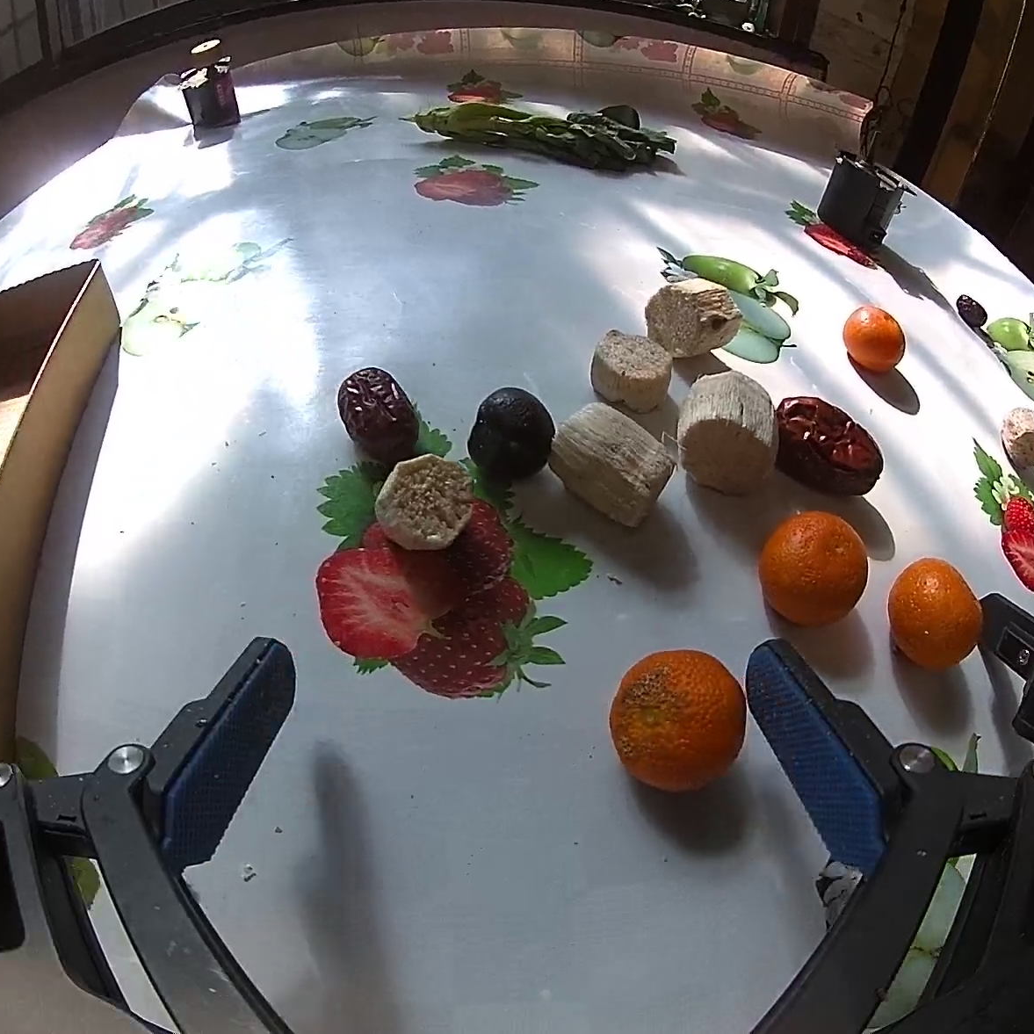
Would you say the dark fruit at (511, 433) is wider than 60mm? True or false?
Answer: false
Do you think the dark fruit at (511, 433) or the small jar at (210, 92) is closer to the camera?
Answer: the dark fruit
